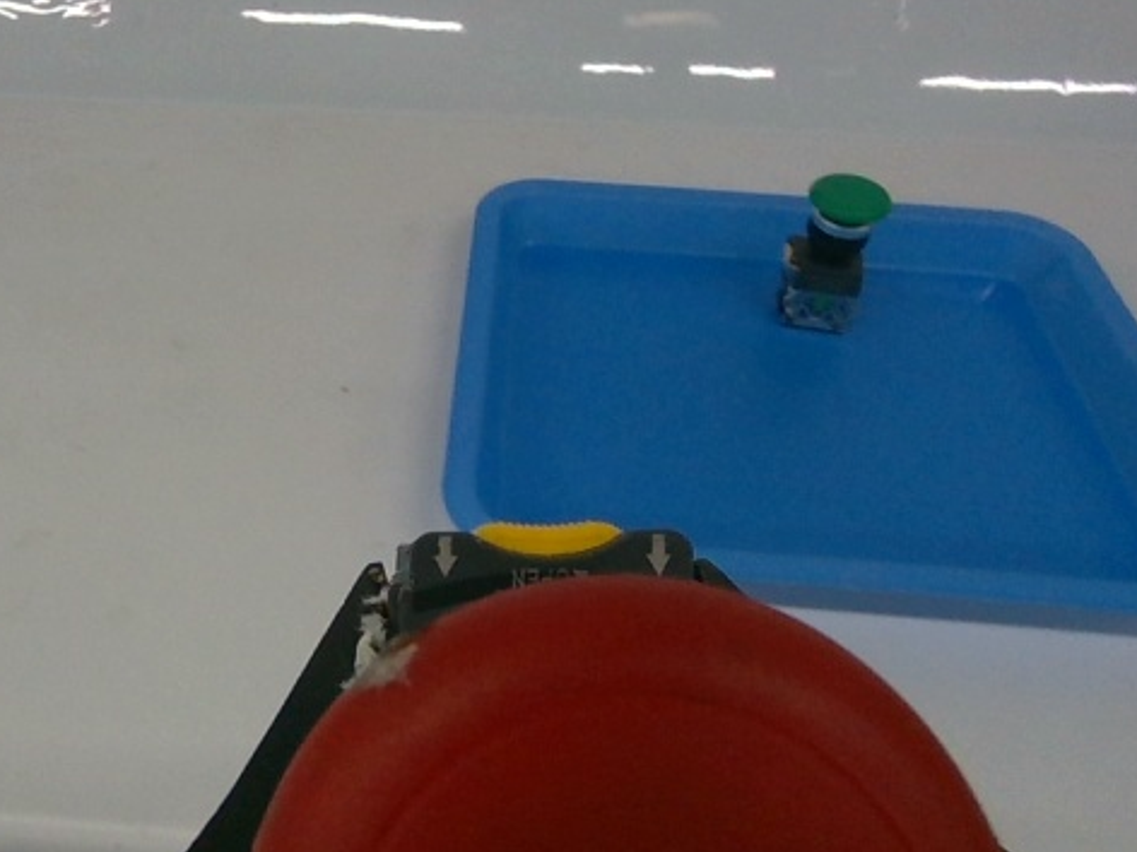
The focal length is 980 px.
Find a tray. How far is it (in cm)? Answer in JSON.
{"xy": [622, 410], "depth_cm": 45.9}
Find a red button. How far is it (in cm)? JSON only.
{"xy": [622, 795], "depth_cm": 6.5}
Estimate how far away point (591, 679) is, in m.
0.072
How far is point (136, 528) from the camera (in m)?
0.412
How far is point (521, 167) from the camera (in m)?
0.624
